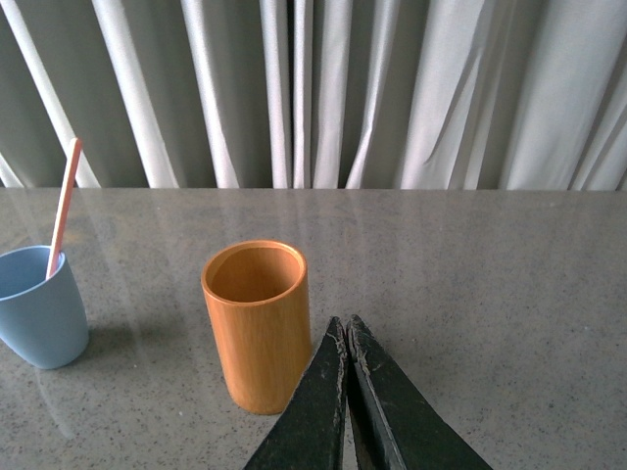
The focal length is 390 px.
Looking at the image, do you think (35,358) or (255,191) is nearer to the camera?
(35,358)

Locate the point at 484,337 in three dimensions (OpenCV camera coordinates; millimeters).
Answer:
(178, 103, 404)

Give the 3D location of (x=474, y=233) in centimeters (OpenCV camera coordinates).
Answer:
(23.4, -0.8, 56.6)

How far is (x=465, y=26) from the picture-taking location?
0.52 meters

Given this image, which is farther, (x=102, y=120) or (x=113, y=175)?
(x=113, y=175)

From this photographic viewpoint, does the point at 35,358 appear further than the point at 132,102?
No

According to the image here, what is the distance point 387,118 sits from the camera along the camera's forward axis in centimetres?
63.9

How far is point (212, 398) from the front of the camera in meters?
0.35

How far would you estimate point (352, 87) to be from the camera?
598 millimetres

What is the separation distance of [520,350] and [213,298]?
31.0 cm

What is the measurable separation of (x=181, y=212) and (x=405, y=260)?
1.189 feet

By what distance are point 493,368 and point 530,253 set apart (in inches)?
8.75

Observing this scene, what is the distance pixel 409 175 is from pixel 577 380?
0.41 metres

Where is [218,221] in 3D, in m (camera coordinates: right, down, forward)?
(-0.147, -0.027, 0.608)

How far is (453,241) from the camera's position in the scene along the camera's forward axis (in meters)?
0.55

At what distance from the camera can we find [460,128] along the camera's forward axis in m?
0.60

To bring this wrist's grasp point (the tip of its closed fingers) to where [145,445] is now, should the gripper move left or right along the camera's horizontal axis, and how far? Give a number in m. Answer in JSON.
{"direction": "left", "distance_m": 0.145}

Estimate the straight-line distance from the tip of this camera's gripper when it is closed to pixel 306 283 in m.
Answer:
0.20

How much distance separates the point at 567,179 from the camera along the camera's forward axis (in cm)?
65.2

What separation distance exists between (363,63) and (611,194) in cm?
47.8

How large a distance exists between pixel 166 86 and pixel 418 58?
401 millimetres

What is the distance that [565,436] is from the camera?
1.036 ft

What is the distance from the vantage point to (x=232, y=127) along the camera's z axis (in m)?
0.65

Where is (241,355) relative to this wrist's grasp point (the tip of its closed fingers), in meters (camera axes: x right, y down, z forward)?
(-0.062, 0.066, 0.194)

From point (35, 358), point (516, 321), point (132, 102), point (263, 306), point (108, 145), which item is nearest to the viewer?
point (263, 306)

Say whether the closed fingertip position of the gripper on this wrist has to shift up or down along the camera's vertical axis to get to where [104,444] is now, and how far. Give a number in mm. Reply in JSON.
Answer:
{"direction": "down", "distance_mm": 146}

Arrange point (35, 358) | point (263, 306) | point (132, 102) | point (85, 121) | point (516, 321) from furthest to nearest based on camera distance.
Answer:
point (85, 121) > point (132, 102) > point (516, 321) > point (35, 358) > point (263, 306)
